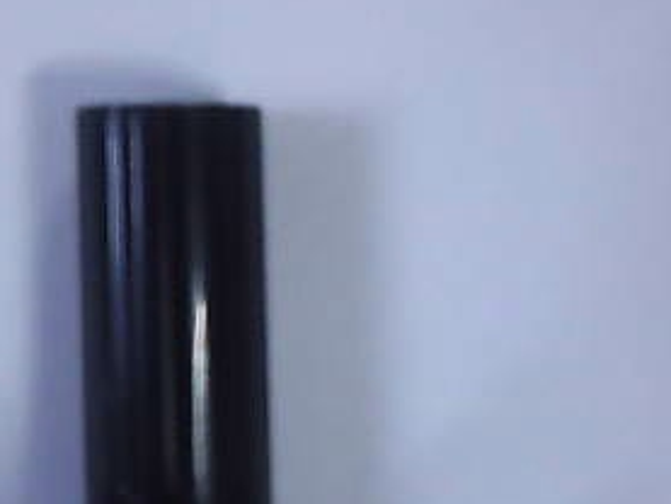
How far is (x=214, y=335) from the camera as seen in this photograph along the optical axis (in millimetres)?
84

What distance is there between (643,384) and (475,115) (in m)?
0.03

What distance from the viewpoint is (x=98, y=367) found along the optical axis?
8.5cm

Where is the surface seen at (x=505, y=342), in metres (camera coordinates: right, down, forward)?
(0.015, 0.008, 0.100)

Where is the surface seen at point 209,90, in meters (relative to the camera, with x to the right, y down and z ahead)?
(-0.011, -0.014, 0.095)

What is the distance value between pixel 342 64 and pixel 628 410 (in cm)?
4.1

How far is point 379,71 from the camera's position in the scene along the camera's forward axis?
9.6 cm

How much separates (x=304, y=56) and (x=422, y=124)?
0.01 m

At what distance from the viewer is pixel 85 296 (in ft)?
0.28

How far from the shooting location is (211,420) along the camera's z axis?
8.4 centimetres

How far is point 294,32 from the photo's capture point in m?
0.10

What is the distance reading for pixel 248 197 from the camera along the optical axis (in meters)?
0.09

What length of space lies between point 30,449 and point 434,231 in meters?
0.04

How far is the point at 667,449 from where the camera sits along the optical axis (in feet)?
0.34

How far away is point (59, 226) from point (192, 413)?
0.88 inches

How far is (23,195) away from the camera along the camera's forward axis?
9.4 cm

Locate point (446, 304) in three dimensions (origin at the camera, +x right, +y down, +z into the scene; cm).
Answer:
(1.0, 0.5, 9.9)

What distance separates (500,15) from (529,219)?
0.059 ft
